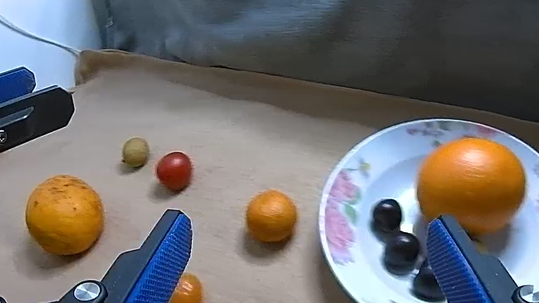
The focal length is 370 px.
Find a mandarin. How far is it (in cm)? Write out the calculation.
Location: (270, 216)
Endpoints: (264, 244), (278, 190)
Span in pixels = sqrt((278 - 264)^2 + (244 - 190)^2) = 56 px
Physical span: about 3.9 cm
Depth = focal length * physical span / span in pixels = 370 * 3.9 / 56 = 25.8 cm
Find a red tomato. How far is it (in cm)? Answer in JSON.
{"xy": [174, 169], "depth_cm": 29.5}
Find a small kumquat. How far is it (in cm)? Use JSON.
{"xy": [186, 294], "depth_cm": 21.1}
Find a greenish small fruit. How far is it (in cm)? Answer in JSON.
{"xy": [135, 153], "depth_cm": 32.3}
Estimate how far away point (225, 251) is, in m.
0.254
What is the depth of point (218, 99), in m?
0.390
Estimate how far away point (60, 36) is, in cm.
42.4
